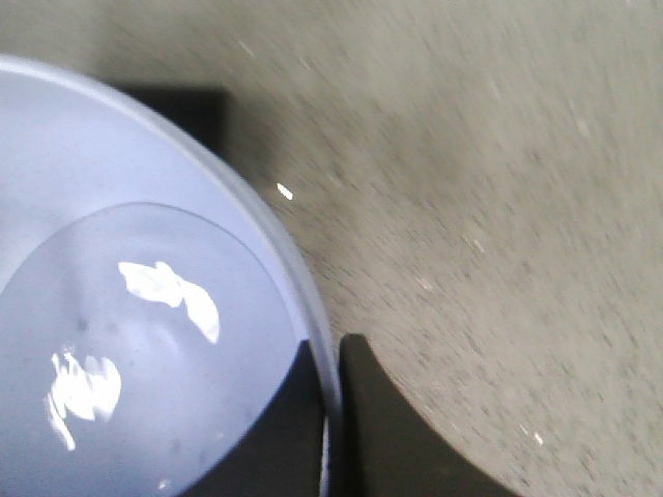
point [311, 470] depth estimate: 0.07 meters
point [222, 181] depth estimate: 0.13 meters
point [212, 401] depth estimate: 0.14 meters
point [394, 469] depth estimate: 0.07 meters
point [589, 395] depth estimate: 0.26 meters
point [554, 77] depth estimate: 0.30 meters
